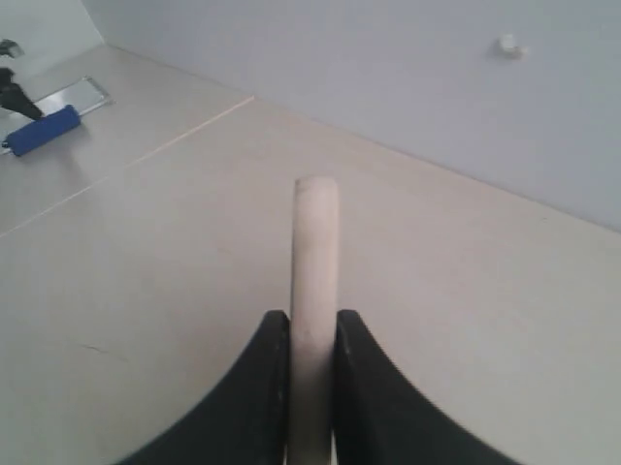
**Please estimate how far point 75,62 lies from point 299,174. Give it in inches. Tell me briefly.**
Point 299,174 lies at a distance from point 75,62 of about 60.0 in.

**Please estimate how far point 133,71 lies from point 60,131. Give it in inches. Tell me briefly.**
Point 60,131 lies at a distance from point 133,71 of about 13.5 in.

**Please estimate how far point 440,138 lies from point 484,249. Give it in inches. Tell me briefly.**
Point 484,249 lies at a distance from point 440,138 of about 5.1 in.

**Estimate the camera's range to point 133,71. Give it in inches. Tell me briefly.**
Point 133,71 lies at roughly 51.1 in from the camera.

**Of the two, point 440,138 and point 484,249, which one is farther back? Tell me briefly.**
Of point 440,138 and point 484,249, the camera is farther from point 440,138.

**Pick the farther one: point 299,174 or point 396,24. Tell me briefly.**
Between point 299,174 and point 396,24, the object deeper in the scene is point 299,174.

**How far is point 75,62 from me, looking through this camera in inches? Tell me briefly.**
Along the camera's viewing axis, point 75,62 is 68.1 in out.

